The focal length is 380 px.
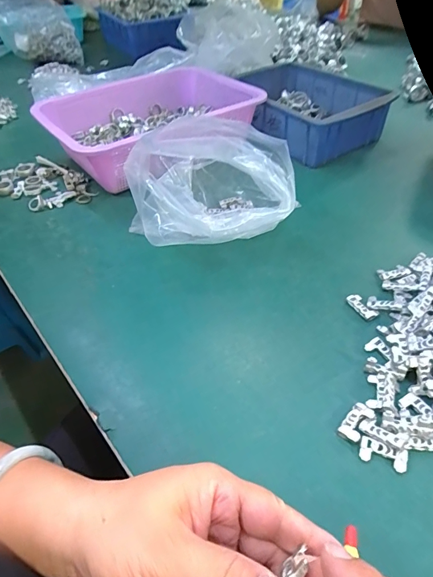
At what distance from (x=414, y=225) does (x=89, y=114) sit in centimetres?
53.1

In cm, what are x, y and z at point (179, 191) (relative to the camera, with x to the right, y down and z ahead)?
(-4.4, -11.6, 45.2)

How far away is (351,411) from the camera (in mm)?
282

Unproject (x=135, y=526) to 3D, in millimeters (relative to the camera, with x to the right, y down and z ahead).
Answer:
(-37, 108, 171)

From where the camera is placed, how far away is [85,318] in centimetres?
36.1

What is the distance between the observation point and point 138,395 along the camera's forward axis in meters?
0.305

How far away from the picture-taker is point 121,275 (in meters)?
0.406

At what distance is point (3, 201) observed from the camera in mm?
518

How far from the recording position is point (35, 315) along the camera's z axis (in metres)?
0.368

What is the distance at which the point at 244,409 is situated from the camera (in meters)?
0.292

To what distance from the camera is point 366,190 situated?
0.509m

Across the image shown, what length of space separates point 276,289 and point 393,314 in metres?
0.112

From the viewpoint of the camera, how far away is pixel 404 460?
0.842 ft

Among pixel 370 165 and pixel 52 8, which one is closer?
pixel 370 165

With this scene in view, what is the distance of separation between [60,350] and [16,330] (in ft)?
2.922

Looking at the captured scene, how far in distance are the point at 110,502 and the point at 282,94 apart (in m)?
0.708

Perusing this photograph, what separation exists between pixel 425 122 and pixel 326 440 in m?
0.621

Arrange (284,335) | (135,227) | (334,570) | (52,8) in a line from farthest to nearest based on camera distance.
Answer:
(52,8), (135,227), (284,335), (334,570)

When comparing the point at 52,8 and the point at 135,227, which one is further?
the point at 52,8

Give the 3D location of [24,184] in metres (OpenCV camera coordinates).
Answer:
(-0.274, -0.148, 0.538)

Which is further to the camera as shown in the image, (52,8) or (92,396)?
(52,8)

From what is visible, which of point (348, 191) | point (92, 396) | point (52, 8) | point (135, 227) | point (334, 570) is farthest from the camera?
point (52, 8)

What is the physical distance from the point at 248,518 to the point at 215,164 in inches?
15.64
